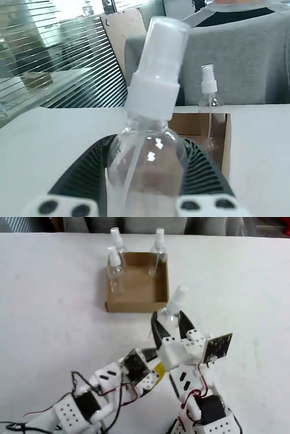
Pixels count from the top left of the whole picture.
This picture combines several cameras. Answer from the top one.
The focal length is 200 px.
Pixel (247, 136) and pixel (127, 205): distance, in cm? Answer in JSON.
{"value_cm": 34.2}

What depth would a depth sensor at the camera report for pixel (170, 95), in cm? Answer in JSON.
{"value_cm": 9.4}

Report the point-to-point distance between pixel (41, 155) and pixel (263, 79). Use cm. Answer in JSON.
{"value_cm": 53.7}

How far is pixel (27, 169) from pixel (279, 154), in cm? Answer in JSON.
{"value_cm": 48.9}

